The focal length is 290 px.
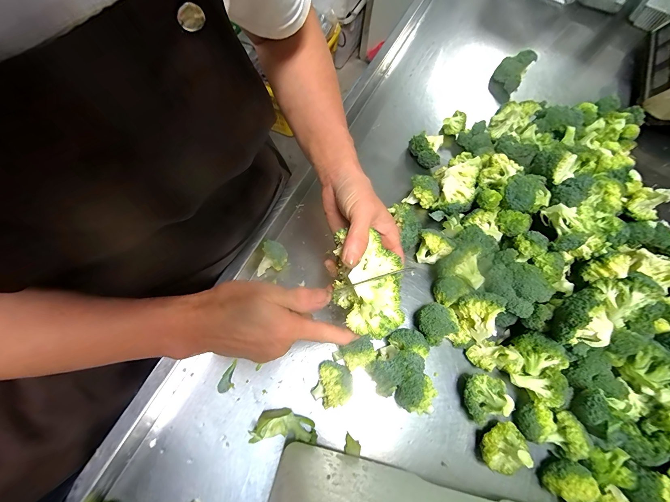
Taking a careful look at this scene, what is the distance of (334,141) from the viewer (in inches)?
12.04

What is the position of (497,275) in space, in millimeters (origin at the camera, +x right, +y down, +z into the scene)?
(217, 33, 390)

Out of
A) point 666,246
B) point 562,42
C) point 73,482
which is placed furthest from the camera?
point 562,42

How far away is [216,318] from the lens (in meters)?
0.245

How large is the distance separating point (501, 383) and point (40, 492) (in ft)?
1.629

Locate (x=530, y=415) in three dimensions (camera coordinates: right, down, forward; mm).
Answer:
(244, 206, 364)

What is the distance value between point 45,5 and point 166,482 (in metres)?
0.439

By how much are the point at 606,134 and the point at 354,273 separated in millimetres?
645

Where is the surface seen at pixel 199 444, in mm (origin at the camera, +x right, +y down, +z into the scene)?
(-165, 236, 356)

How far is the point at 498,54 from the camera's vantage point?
887mm

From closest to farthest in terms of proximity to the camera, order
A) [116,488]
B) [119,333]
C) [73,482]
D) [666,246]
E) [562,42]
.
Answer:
[119,333]
[73,482]
[116,488]
[666,246]
[562,42]

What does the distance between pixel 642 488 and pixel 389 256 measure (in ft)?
1.332

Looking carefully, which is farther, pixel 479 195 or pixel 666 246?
pixel 666 246

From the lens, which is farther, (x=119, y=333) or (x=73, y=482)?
(x=73, y=482)

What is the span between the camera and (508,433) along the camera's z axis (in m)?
0.351

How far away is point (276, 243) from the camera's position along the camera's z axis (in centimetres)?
43.2

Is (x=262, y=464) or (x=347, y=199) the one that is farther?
(x=262, y=464)

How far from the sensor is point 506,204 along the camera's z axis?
0.416m

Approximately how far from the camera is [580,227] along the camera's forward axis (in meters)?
0.371

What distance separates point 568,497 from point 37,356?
1.772 ft

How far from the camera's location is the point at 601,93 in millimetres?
767

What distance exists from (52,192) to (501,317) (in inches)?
18.63

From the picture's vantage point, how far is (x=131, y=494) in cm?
33.4
